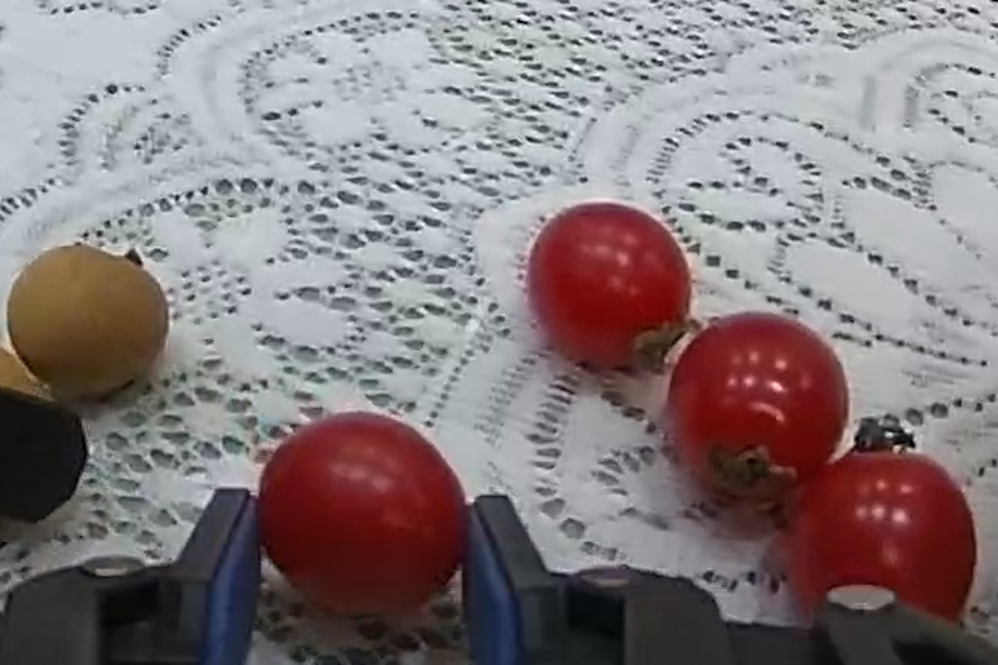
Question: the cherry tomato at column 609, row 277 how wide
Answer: 1.1 inches.

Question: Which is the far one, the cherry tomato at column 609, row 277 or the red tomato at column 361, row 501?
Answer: The cherry tomato.

